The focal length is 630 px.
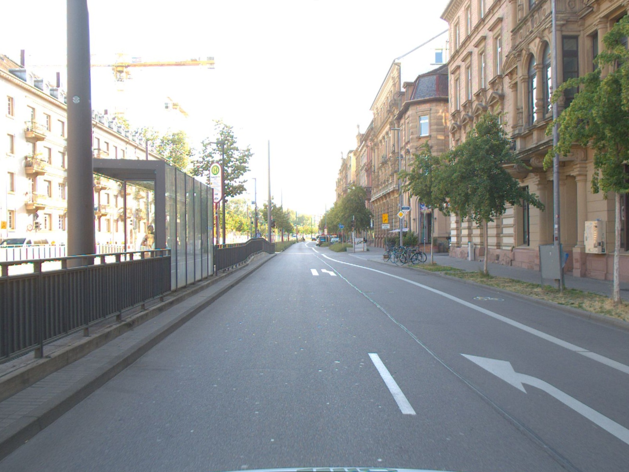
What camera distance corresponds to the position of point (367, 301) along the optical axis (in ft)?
51.3

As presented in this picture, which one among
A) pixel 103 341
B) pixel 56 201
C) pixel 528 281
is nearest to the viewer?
pixel 103 341

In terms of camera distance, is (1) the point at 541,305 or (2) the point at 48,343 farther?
(1) the point at 541,305

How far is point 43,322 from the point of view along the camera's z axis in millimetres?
6457

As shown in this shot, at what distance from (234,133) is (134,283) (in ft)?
54.2

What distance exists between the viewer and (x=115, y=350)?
7859mm

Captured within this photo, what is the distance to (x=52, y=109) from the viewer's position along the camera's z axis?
64.6 m

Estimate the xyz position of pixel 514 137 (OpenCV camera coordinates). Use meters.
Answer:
(8.18, -3.85, 25.99)

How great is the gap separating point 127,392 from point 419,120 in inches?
2156

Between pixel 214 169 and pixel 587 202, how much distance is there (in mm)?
13132

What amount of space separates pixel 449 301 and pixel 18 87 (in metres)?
52.8

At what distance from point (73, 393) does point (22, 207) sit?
189ft

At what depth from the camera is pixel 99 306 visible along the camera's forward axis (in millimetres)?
8334

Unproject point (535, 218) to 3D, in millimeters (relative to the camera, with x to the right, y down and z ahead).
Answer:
(9433, -721, 27122)

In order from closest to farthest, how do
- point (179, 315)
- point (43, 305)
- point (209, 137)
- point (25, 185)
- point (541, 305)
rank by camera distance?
point (43, 305), point (179, 315), point (541, 305), point (209, 137), point (25, 185)

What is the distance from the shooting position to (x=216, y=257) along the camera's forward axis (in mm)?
20289

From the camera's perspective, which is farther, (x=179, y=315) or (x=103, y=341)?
(x=179, y=315)

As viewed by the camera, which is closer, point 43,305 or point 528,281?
point 43,305

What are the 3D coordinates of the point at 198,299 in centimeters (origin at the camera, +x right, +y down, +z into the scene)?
(-260, 136, 1430)

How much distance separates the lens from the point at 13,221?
56169mm

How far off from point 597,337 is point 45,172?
59.1 metres

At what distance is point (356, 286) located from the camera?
67.6ft

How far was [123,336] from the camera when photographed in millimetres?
8979
